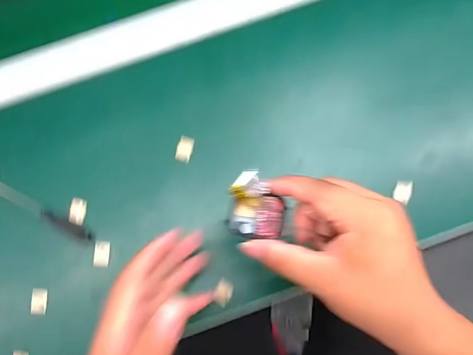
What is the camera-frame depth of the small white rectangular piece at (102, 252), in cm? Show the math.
Edges: (103, 241), (100, 267)
Physical size across the view ~ 2.8 cm
Size in pixels = sqrt((103 - 100)**2 + (267 - 241)**2) = 26 px
Focal length ~ 370 px
Distance = focal length * physical size / size in pixels = 370 * 2.8 / 26 = 39.8 cm
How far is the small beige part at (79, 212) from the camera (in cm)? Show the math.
Edges: (77, 197), (77, 223)
Physical size across the view ~ 2.7 cm
Size in pixels = 223 - 197 = 26 px
Distance = focal length * physical size / size in pixels = 370 * 2.7 / 26 = 38.4 cm
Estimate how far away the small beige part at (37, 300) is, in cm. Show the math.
Edges: (40, 288), (38, 315)
Physical size across the view ~ 2.7 cm
Size in pixels = sqrt((40 - 38)**2 + (315 - 288)**2) = 27 px
Distance = focal length * physical size / size in pixels = 370 * 2.7 / 27 = 37.0 cm
